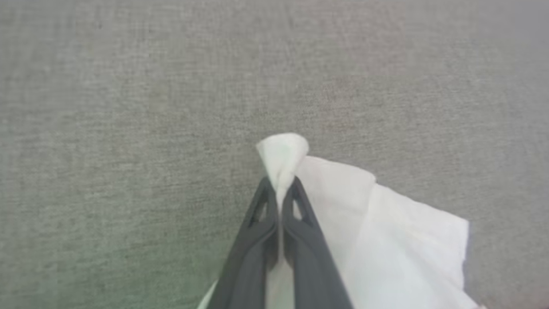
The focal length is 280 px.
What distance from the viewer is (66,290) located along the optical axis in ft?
0.369

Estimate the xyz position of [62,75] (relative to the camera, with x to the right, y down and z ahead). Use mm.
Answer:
(-98, -37, 135)

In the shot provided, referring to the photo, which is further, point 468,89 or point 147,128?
point 468,89

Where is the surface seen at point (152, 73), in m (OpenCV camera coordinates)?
(-0.059, -0.039, 0.142)

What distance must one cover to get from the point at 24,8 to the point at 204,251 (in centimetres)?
14.8

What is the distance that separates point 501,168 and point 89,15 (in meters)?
0.247

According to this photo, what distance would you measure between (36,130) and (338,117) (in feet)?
0.461

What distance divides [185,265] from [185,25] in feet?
0.394

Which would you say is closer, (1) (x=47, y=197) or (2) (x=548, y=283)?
(1) (x=47, y=197)

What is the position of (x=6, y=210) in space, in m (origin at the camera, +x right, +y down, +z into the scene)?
(-0.109, 0.023, 0.116)

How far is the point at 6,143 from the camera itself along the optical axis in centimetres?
12.3

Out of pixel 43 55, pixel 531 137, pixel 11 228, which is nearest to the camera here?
pixel 11 228

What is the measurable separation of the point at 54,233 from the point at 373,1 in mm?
214

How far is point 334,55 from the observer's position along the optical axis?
16.2 cm

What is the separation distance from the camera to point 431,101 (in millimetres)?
165

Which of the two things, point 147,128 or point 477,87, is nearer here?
point 147,128

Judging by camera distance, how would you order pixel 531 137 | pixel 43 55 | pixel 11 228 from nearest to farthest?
1. pixel 11 228
2. pixel 43 55
3. pixel 531 137

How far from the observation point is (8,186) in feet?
0.390

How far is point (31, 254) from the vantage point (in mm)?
114

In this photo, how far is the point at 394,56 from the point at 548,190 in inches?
5.29

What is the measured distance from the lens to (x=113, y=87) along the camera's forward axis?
137mm

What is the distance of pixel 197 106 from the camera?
140mm

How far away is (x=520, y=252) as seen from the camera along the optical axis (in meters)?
0.151
